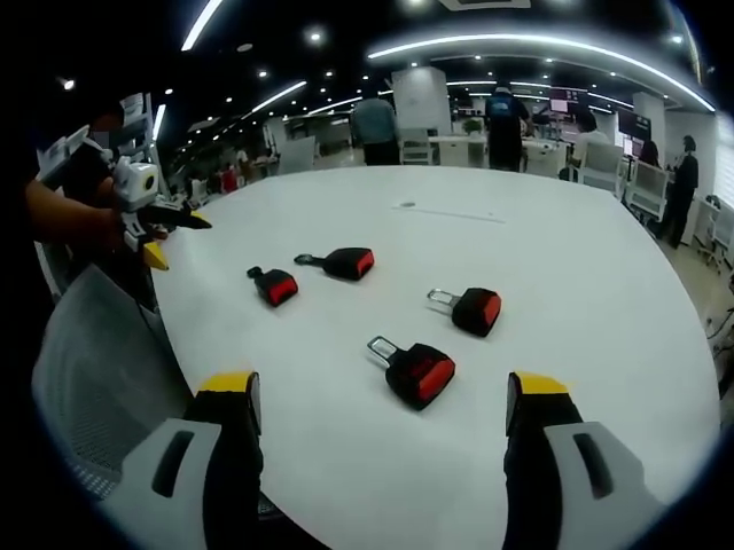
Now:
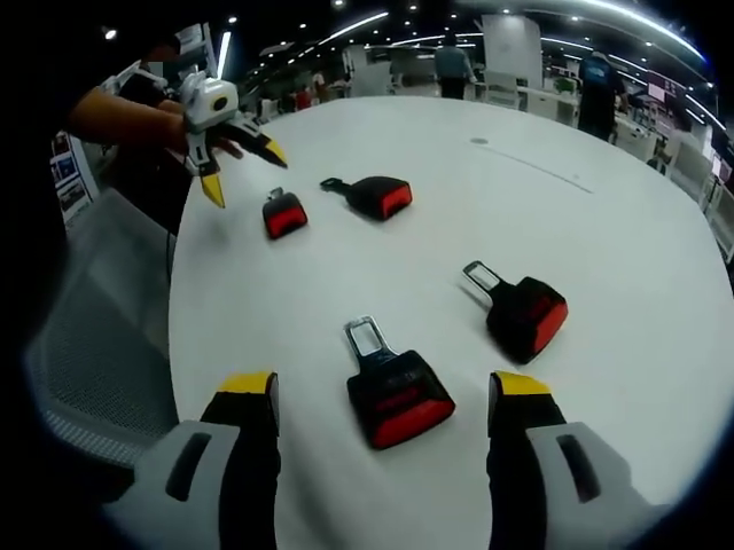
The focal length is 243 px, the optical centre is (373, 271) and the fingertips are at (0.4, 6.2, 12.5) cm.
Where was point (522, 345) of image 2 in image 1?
[478, 325]
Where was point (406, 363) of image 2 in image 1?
[417, 350]
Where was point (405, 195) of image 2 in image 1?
[369, 258]
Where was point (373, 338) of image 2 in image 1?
[388, 345]
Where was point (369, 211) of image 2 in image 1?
[345, 274]
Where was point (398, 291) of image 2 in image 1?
[388, 320]
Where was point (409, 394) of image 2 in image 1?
[427, 363]
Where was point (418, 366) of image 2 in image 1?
[425, 348]
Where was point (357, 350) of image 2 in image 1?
[381, 356]
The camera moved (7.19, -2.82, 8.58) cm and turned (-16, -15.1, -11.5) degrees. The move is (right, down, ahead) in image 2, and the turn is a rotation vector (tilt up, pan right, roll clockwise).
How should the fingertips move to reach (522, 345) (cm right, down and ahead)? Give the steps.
In image 1: (478, 325)
Lens distortion: large, but it has little effect on this depth
With the camera's turn undone = (478, 325) rotated by (16, 15.1, 11.5) degrees = (551, 288)
Parallax in y = 288 - 345 = -57 px
Pixels from centre = 288 - 271 = 17 px
Depth = (focal length * move down - pixels from centre * move ahead) / parallax = (243 * (-2.82) - 17 * 8.58) / (-57) = (-685.26 - 145.86) / (-57) = -831.12 / (-57) = 14.6 cm
Right of the camera: about 10.7 cm
Down from the camera: about 5.4 cm
Offset = (right, down, depth) - fingertips = (10.7, 5.4, 14.6) - (0.4, 6.2, 12.5) = (10.3, -0.8, 2.1) cm
Between the fingers? no
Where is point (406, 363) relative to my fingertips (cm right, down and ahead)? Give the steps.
In image 1: (417, 350)
Lens distortion: small
With the camera's turn undone = (417, 350) rotated by (16, 15.1, 11.5) degrees = (473, 297)
Parallax in x = 473 - 406 = 67 px
Pixels from centre = 473 - 373 = 100 px
Depth = (focal length * move right - pixels from centre * move ahead) / parallax = (243 * 7.19 - 100 * 8.58) / 67 = (1747.17 - 858) / 67 = 889.17 / 67 = 13.3 cm
Right of the camera: about 1.9 cm
Down from the camera: about 5.4 cm
Offset = (right, down, depth) - fingertips = (1.9, 5.4, 13.3) - (0.4, 6.2, 12.5) = (1.5, -0.8, 0.8) cm
Between the fingers? maybe
